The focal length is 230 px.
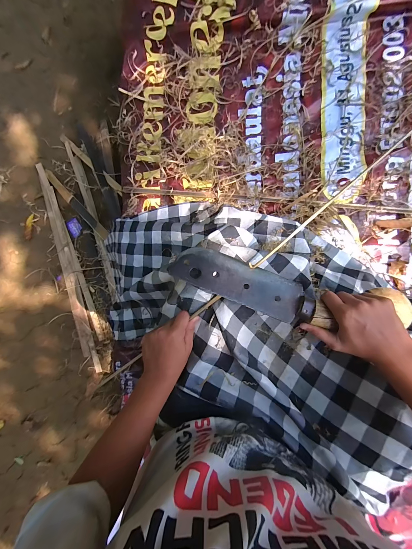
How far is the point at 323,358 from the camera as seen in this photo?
420 mm

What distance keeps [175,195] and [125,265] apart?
0.225 m

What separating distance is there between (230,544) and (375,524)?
0.586 metres

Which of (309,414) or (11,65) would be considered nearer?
(309,414)

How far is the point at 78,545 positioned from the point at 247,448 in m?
0.199

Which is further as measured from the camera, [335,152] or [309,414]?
[335,152]

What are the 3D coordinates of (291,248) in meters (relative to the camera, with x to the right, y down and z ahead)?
(0.175, -0.055, 0.460)

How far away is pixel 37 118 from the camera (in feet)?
3.475

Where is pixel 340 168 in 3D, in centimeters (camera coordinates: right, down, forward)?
(32.2, -25.4, 53.3)

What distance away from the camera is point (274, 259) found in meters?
0.408

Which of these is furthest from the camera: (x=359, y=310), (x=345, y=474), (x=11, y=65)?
(x=11, y=65)

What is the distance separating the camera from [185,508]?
22.3 cm

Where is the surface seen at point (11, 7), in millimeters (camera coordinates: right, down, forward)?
(-925, -1272, 1066)

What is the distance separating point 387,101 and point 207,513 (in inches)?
32.78

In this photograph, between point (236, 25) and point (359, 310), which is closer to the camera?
point (359, 310)

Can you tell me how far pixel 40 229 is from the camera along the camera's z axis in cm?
108.0

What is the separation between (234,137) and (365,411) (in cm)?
62.2

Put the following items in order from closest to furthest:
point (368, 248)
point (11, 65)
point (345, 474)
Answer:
1. point (345, 474)
2. point (368, 248)
3. point (11, 65)

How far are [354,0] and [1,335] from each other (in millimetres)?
1787

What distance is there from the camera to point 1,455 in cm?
118.4

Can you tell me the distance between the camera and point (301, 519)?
0.258m

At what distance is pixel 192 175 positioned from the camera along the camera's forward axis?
22.46 inches

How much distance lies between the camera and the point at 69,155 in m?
1.022
